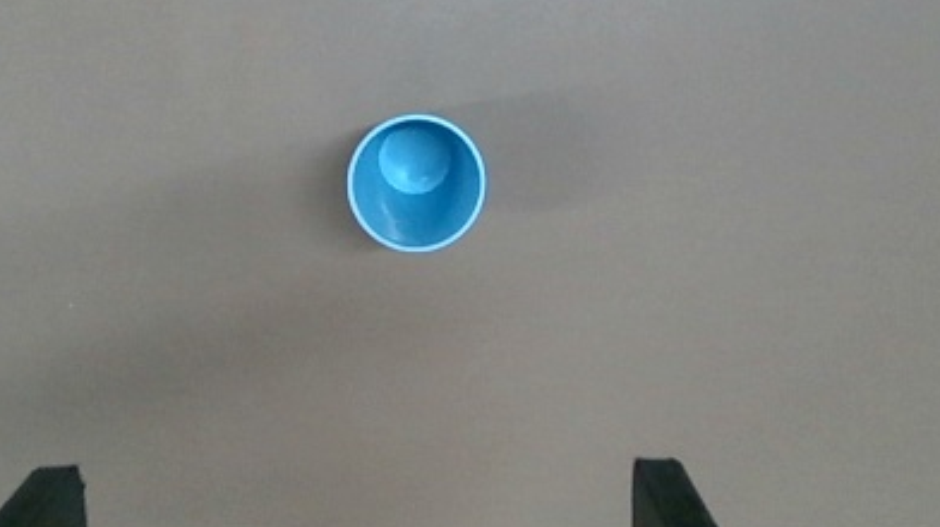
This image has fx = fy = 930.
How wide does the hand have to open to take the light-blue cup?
8.9 centimeters
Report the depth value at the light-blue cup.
62.6 centimeters
